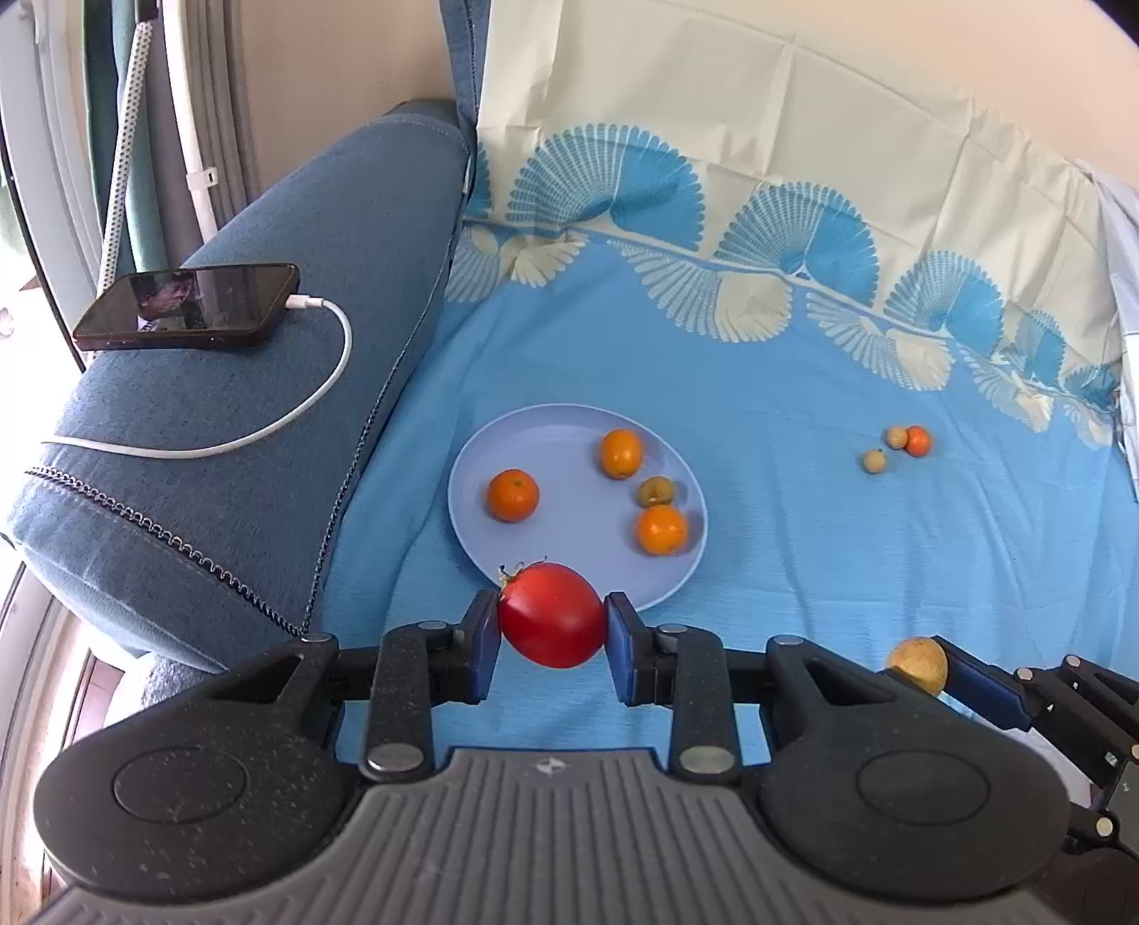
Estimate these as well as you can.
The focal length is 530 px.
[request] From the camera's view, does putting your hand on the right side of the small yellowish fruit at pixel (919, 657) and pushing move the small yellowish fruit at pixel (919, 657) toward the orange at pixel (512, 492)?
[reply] yes
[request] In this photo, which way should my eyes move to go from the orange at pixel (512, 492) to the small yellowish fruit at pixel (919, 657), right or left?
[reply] right
